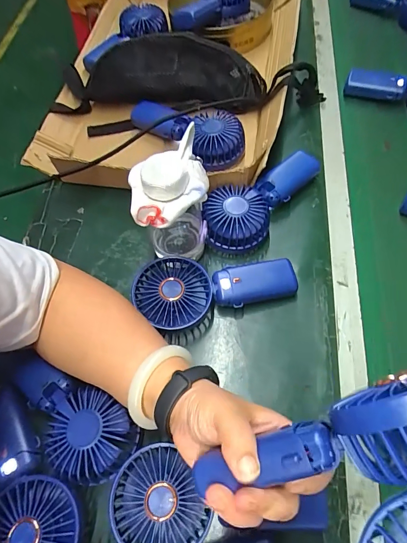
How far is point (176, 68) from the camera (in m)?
0.493
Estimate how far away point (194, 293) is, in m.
0.376
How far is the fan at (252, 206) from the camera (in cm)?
45.5
